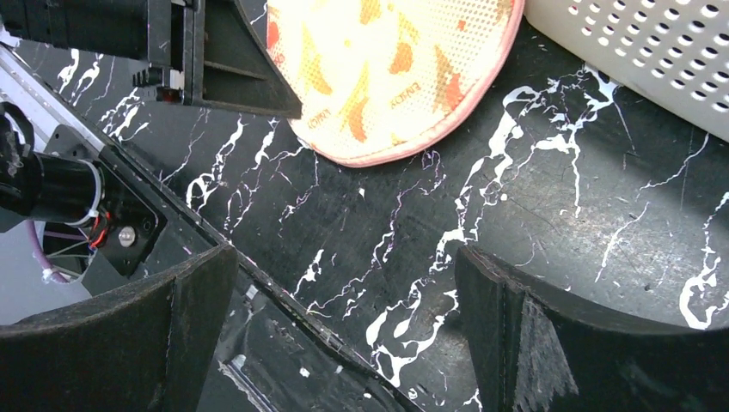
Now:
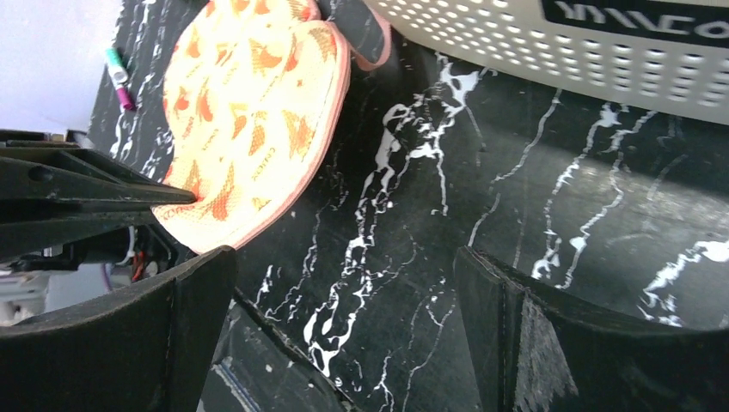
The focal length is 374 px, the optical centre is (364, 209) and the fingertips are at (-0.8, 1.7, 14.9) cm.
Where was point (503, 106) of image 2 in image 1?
[657, 112]
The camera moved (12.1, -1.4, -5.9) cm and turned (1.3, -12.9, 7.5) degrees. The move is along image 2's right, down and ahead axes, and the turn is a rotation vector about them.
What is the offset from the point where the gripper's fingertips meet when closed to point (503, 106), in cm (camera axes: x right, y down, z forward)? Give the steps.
In image 1: (657, 112)
Lens distortion: small
Without the rotation = (657, 112) rotated by (-1.3, 12.9, -7.5) degrees = (801, 46)
Disparity in x = 801 - 503 = 298 px
Pixels from centre = 801 - 364 = 437 px
Depth = (focal length × move right - pixels from centre × move ahead) / disparity = (374 × 12.1 - 437 × (-5.9)) / 298 = (4525.4 - (-2578.3)) / 298 = 7103.7 / 298 = 23.8 cm
Right of the camera = (x - centre x) × depth / focal length = (503 - 364) × 23.8 / 374 = 8.8 cm
Down from the camera = (y - centre y) × depth / focal length = (106 - 209) × 23.8 / 374 = -6.6 cm
Offset = (right, down, depth) - fingertips = (8.8, -6.6, 23.8) - (-0.8, 1.7, 14.9) = (9.6, -8.3, 8.9) cm
Is that point where the fingertips would close? no
